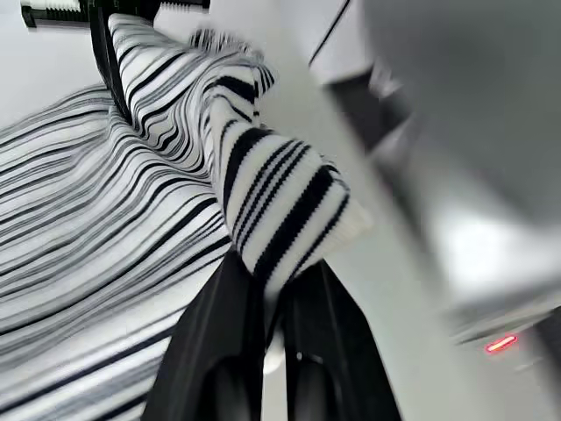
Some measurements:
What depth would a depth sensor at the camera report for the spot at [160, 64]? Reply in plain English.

Approximately 5.8 in.

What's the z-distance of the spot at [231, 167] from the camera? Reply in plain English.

Estimated at 2.6 in.

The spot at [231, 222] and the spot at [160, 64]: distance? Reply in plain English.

Best guess: 5.1 in.

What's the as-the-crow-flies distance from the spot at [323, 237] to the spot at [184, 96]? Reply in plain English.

Approximately 4.7 in.

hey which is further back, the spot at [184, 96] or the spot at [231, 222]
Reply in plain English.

That would be the spot at [184, 96].

